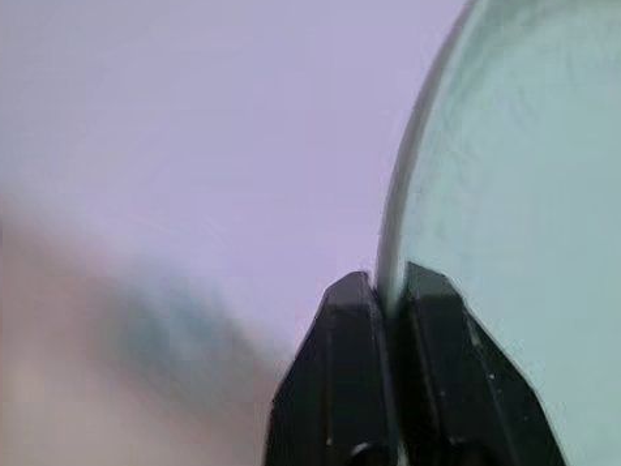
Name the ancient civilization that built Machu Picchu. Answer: Machu Picchu was built by the Inca.
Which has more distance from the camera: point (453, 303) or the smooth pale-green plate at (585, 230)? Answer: the smooth pale-green plate at (585, 230)
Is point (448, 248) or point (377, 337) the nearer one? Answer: point (377, 337)
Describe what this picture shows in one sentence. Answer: Two black gripper fingers are holding the edge of a smooth pale-green object that looks like a plate, against a blurry purple and brownish background.
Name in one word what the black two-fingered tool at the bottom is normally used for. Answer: Gripping
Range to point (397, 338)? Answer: approx. 0.082 meters
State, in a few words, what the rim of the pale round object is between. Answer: Two black gripper fingers.
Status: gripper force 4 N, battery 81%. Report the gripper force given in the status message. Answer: The gripper force is 4 N.
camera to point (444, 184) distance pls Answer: approx. 0.109 meters
